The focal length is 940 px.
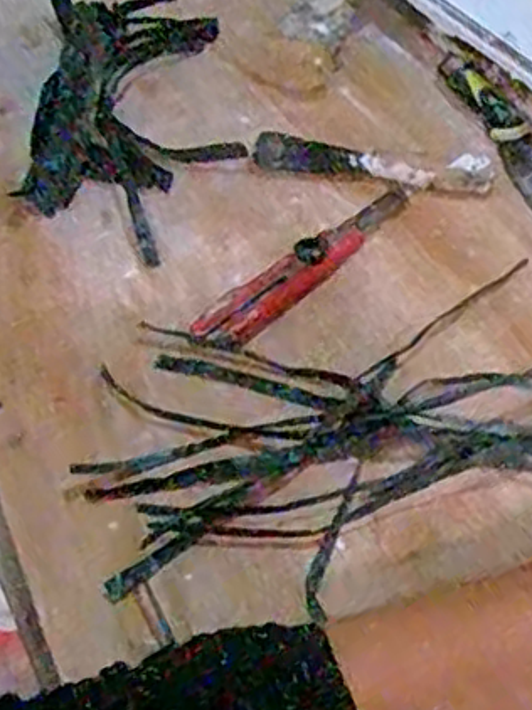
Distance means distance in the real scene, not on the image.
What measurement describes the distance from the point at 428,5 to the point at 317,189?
0.782 feet

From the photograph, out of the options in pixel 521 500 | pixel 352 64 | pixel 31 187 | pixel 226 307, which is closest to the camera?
pixel 521 500

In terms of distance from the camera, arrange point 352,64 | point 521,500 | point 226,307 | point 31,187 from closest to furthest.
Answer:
point 521,500, point 226,307, point 31,187, point 352,64

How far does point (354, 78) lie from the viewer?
737mm

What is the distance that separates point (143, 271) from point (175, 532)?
18.9 centimetres

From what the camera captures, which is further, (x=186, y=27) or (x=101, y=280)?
(x=186, y=27)

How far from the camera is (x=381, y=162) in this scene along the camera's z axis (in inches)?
25.92

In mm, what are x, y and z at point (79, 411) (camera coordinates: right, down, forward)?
(-100, 30, 520)

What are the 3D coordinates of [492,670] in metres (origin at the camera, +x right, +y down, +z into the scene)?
(0.096, 0.132, 0.404)

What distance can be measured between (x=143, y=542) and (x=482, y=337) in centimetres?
22.9

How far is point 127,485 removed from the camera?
48.9cm

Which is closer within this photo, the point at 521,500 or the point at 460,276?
the point at 521,500

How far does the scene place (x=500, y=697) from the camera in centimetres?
40.1

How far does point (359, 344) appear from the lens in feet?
1.787

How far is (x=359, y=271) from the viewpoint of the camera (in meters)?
0.589

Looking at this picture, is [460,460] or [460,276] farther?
[460,276]

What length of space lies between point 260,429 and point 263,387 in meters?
0.032

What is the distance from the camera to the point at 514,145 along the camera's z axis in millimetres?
682

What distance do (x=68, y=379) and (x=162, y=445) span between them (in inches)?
2.78

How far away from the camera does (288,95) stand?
722mm

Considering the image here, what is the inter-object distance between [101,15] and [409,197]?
339 millimetres

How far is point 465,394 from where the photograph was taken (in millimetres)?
513

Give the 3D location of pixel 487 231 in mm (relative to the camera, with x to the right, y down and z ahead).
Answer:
(148, -83, 616)
